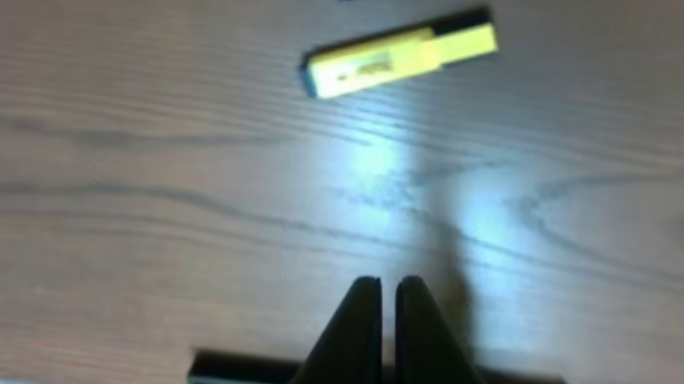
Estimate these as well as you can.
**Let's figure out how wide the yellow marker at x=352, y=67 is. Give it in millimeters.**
It measures about 26 mm.

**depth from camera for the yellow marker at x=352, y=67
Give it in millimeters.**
Approximately 297 mm.

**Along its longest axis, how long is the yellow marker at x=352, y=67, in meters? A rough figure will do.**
around 0.11 m

